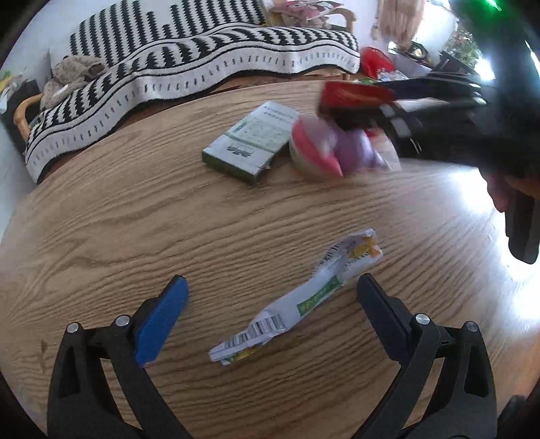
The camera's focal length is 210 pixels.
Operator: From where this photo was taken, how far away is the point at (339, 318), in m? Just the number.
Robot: 0.107
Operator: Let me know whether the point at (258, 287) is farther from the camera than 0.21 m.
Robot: nope
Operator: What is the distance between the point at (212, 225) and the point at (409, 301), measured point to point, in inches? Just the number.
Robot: 5.8
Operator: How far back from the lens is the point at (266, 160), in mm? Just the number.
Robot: 159
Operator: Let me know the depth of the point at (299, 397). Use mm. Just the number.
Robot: 82
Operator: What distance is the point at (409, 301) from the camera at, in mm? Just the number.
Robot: 108
